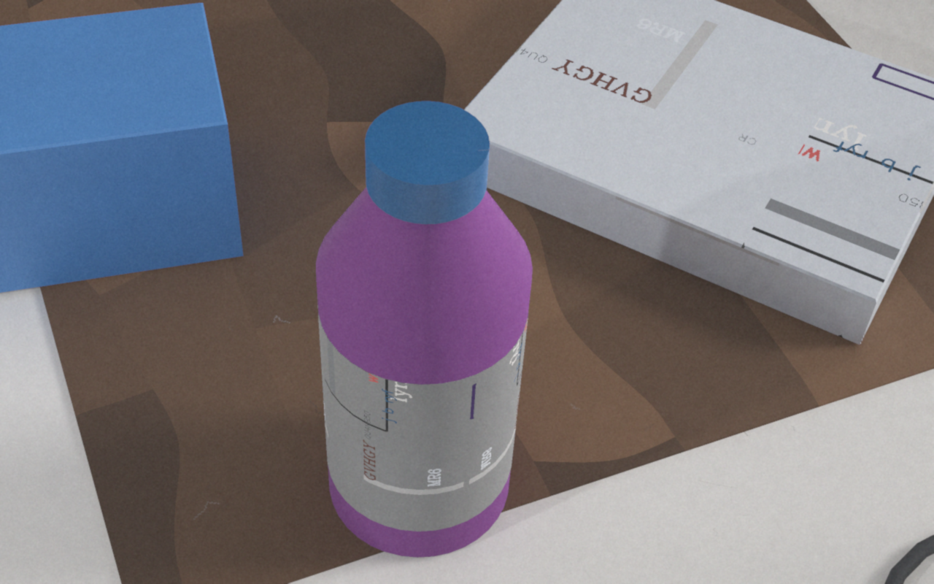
(1) In this picture, how far from the camera is the bottle at (x=422, y=337)? Use millimeters. Leave out the unit.
Solution: 341
(2) Tell me the distance from the viewpoint to point (x=322, y=254). Use millimeters. Leave out the unit.
Solution: 358
(3) What's the as-the-crow-flies distance from point (x=729, y=228) to the bottle at (x=422, y=337)? Use millimeters. Leave out the unit.
Solution: 179
